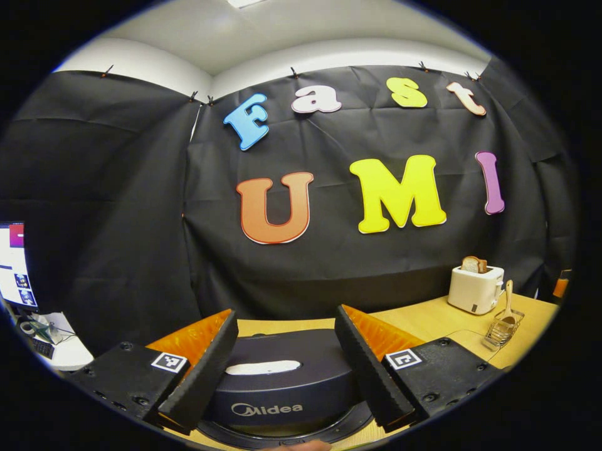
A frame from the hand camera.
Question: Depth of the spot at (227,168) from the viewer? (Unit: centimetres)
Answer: Roughly 77.6 cm.

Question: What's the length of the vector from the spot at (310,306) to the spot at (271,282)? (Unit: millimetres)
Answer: My estimate is 174 mm.

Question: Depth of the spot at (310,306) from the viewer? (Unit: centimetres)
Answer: 66.8 cm.

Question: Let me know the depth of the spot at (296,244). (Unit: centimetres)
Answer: 68.6 cm.

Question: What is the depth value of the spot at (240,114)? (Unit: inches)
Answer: Somewhere near 31.2 in.

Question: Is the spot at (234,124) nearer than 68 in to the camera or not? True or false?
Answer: True

